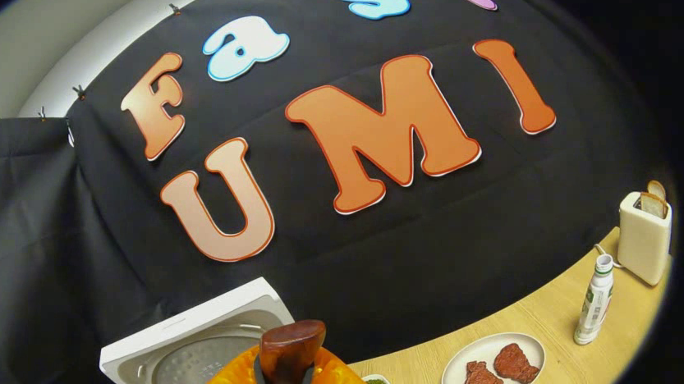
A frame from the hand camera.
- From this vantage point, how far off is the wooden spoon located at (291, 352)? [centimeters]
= 9.4
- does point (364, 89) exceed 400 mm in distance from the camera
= Yes
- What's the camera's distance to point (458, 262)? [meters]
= 0.586
